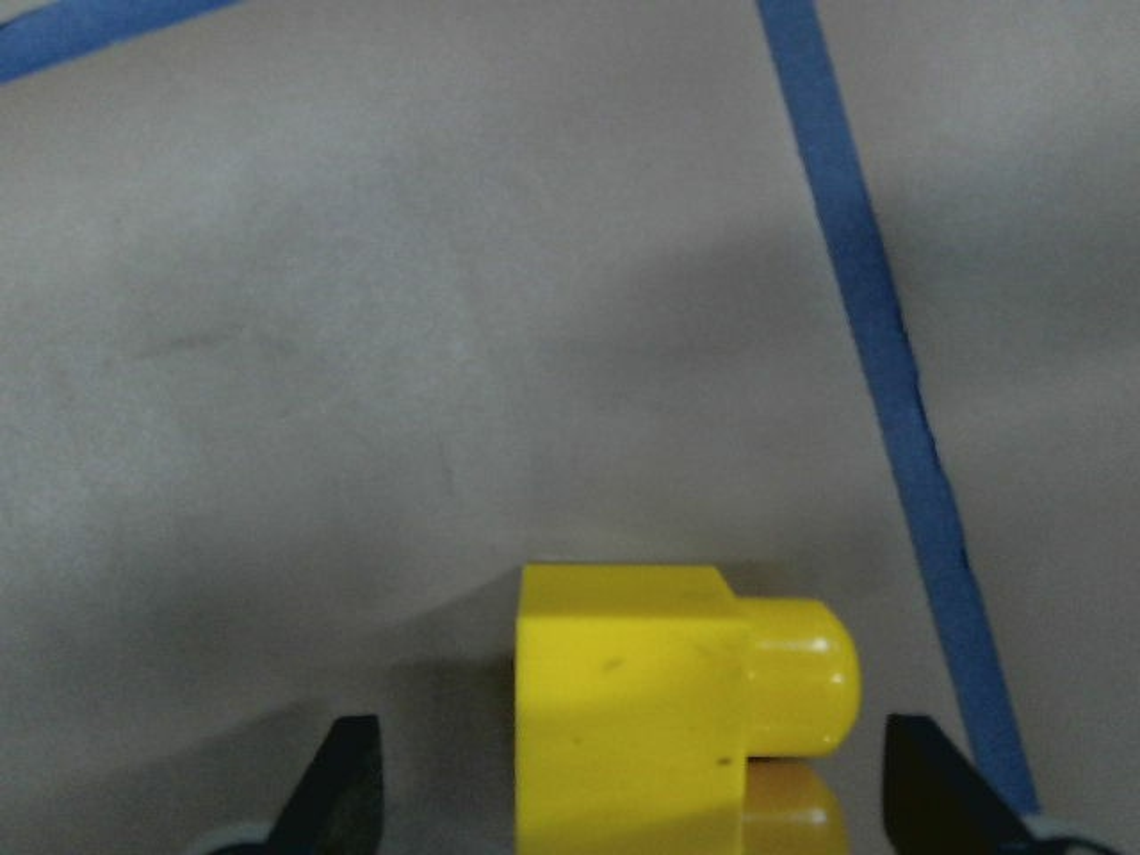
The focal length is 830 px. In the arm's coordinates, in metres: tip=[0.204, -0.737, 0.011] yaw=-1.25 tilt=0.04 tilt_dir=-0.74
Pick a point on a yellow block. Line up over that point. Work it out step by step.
Yellow block: pixel (652, 715)
Going straight down, the gripper lands at: (638, 727)
Gap right in the picture ≈ -0.001 m
Gap up in the picture ≈ 0.014 m
Picture right, in the arm's axes = (cos(yaw), sin(yaw)) = (cos(-1.25), sin(-1.25)) = (0.315, -0.949)
Picture up, in the arm's axes = (-sin(yaw), cos(yaw)) = (0.949, 0.315)
Move = gap right * picture right + gap up * picture up = -0.001 * (0.315, -0.949) + 0.014 * (0.949, 0.315) = (0.013, 0.005) m
Goal = tip + move = (0.204, -0.737) + (0.013, 0.005) = (0.217, -0.732) m
Length of the move = sqrt(0.013^2 + 0.005^2) = 0.014 m
Lined up already (within 0.02 m)? 0.014 < 0.02, so yes
